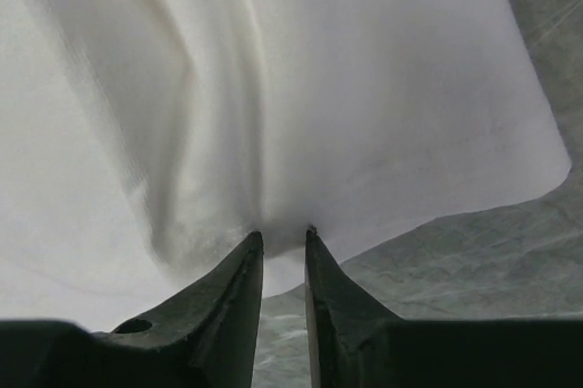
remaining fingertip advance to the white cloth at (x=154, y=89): 1.3 cm
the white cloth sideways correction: 3.2 cm left
